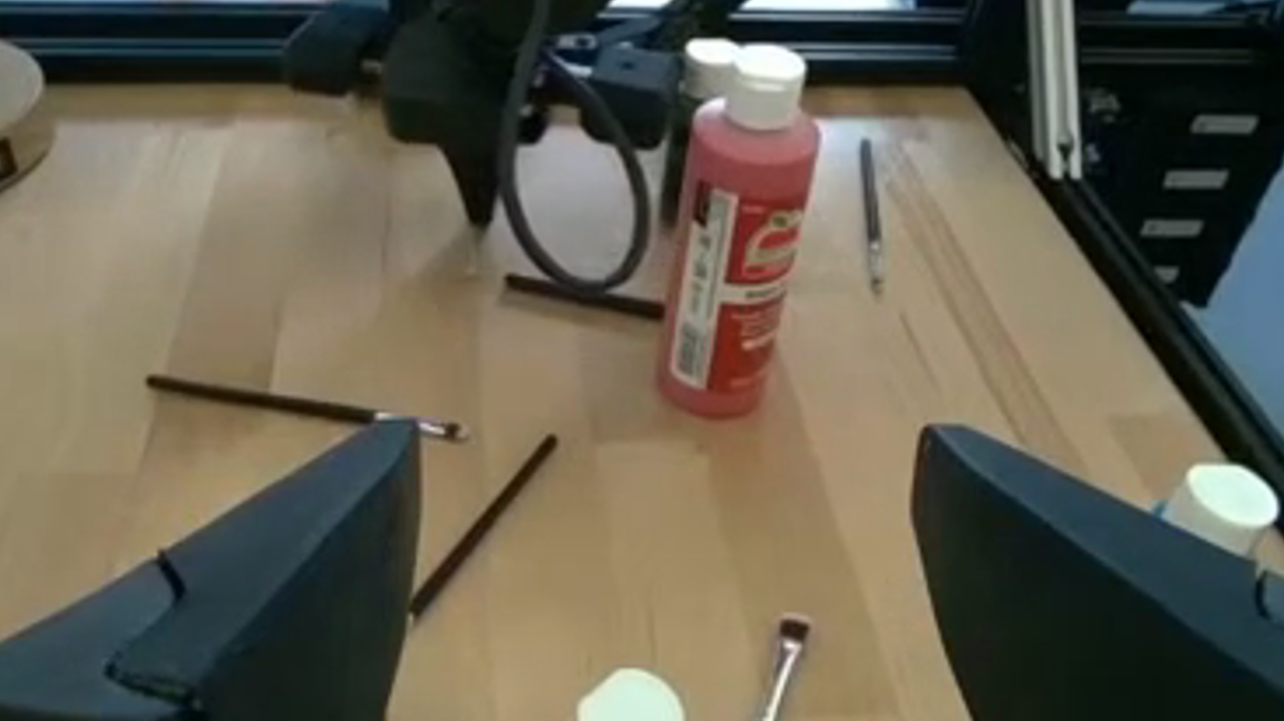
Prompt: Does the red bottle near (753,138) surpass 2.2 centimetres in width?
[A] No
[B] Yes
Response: B

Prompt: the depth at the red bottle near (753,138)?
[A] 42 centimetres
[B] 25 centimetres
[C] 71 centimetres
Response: A

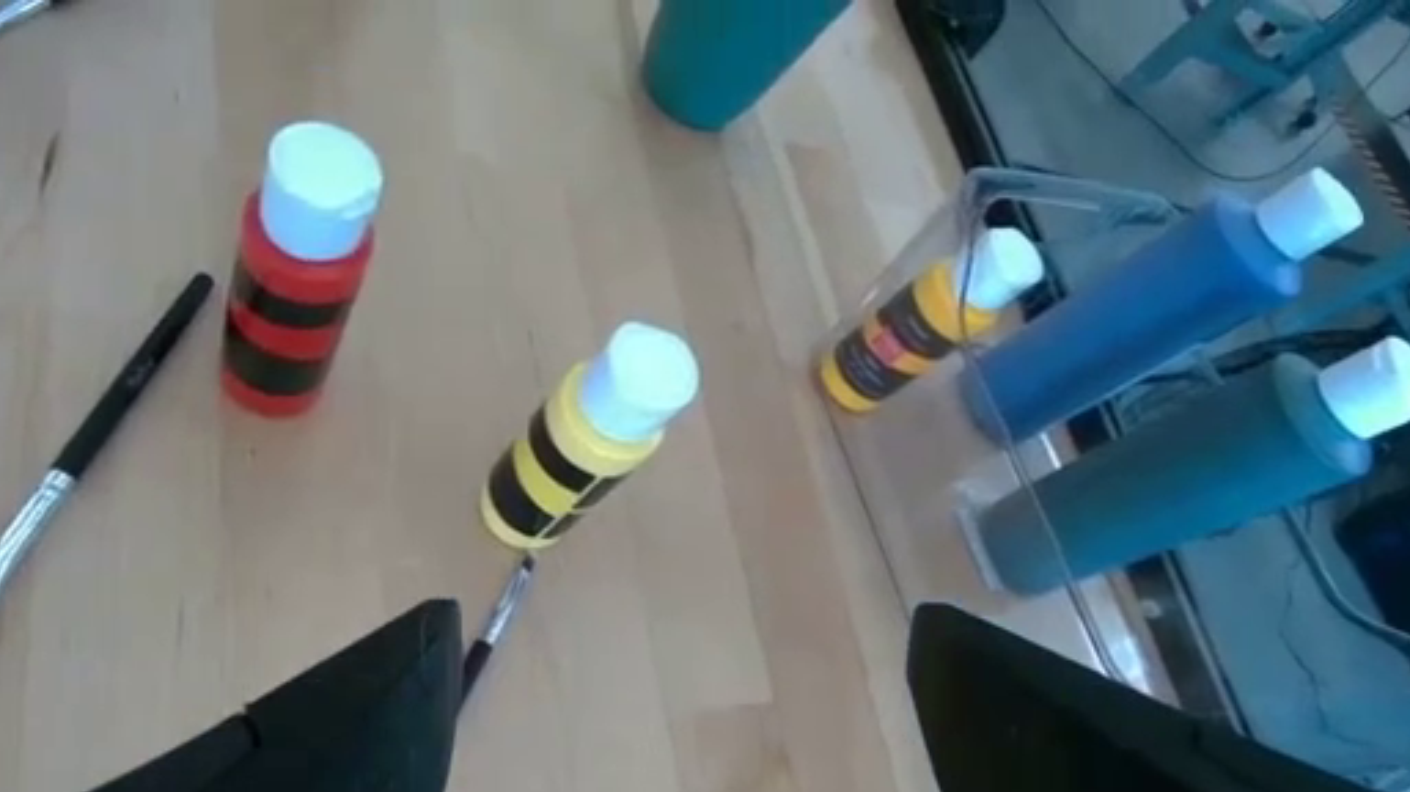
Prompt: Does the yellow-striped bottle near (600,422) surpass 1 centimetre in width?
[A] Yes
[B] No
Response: A

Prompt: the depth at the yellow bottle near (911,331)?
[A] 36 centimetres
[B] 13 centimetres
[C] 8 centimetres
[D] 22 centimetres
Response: A

